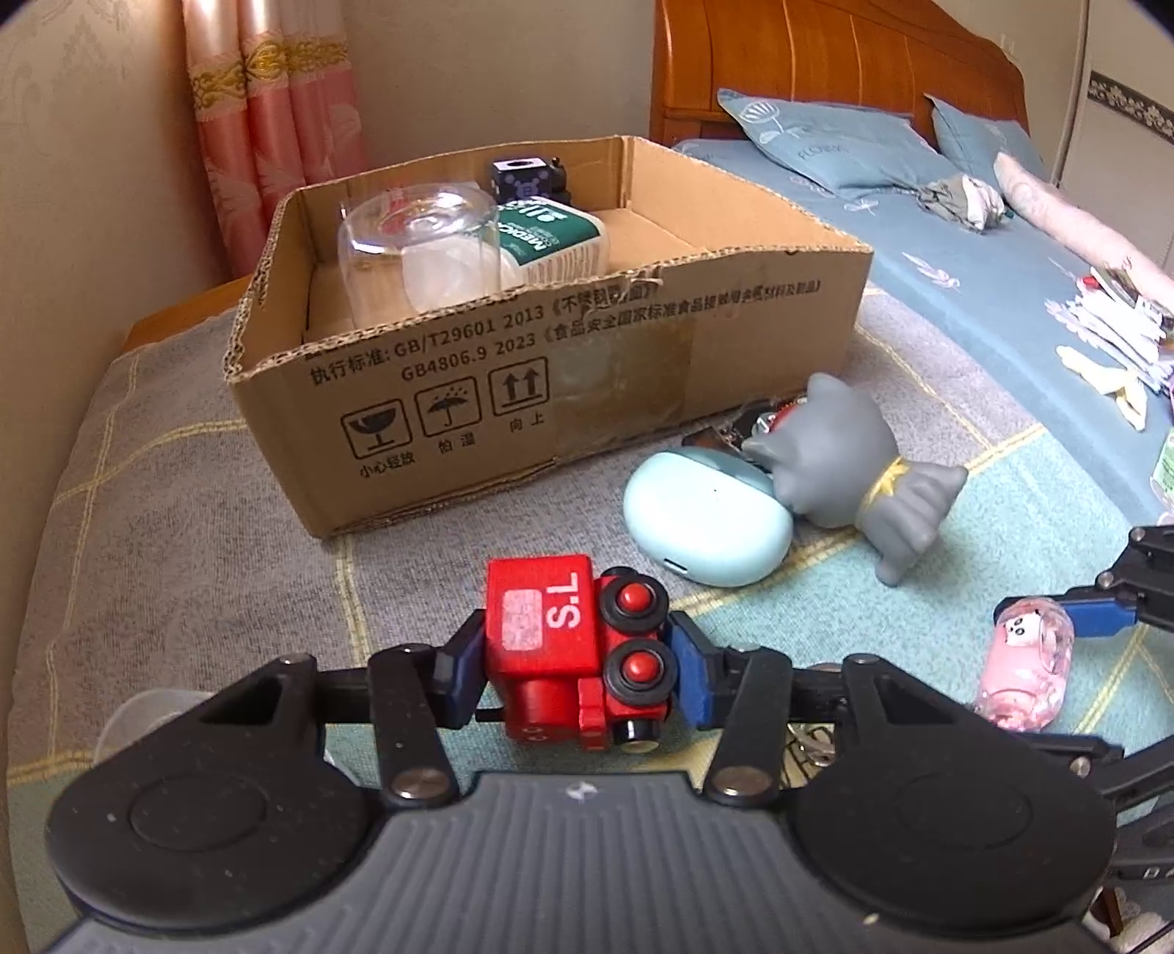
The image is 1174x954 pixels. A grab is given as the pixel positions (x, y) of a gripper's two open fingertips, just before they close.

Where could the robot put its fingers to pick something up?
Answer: [[784, 412], [922, 586]]

